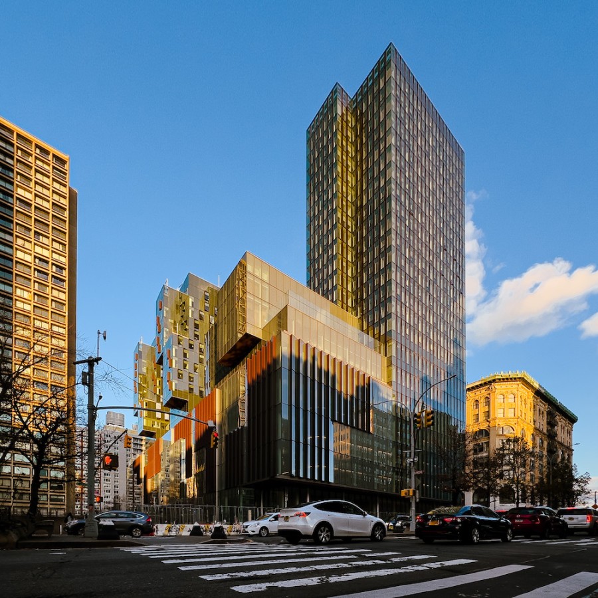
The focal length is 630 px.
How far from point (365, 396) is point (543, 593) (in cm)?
6176

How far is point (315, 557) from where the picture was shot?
1312 cm

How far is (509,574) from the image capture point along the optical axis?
11203mm

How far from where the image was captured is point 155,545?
19203mm

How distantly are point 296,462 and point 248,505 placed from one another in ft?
30.7

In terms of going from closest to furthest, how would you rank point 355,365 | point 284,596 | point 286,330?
point 284,596, point 286,330, point 355,365

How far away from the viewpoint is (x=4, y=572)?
33.2ft

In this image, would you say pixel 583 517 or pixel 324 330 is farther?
pixel 324 330

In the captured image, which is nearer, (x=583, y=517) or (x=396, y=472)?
(x=583, y=517)

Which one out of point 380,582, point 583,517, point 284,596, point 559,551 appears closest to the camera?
point 284,596

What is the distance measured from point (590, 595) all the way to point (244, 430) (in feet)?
187

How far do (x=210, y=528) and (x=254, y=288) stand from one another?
30969 millimetres

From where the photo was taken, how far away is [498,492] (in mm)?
70750

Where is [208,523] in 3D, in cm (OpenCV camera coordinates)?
(-599, 1486, 4169)

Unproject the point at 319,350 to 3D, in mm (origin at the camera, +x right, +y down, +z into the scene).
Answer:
(2103, 5174, 63406)

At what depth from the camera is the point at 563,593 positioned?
29.6 ft

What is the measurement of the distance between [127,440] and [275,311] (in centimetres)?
2903

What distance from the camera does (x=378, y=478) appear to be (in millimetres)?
71938

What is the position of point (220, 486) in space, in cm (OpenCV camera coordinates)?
(-877, 2082, 7025)

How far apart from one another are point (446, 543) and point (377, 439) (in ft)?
169

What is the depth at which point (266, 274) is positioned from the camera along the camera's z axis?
66625 mm

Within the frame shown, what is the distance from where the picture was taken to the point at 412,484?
4047 cm

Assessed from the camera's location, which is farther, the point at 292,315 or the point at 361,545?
the point at 292,315
